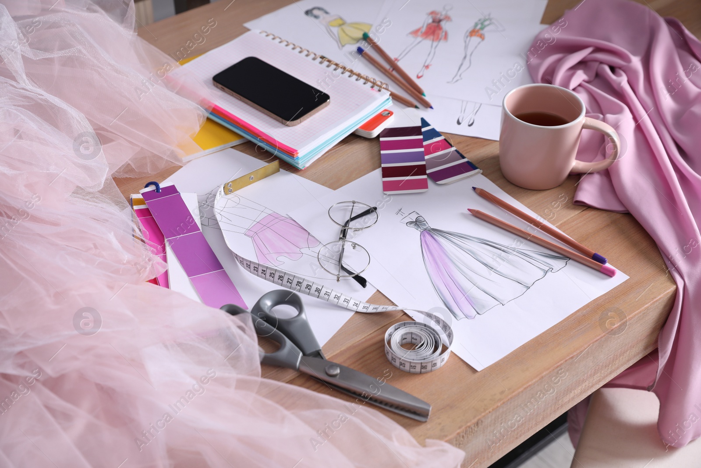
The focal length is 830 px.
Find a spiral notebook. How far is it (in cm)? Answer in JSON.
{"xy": [305, 69], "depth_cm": 90.5}
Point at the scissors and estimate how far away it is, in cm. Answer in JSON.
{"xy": [314, 359], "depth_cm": 65.4}
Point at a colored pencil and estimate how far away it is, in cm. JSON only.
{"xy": [543, 242], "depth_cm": 74.2}
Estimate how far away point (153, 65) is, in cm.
84.7
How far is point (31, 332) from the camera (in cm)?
60.3
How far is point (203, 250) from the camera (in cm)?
74.4
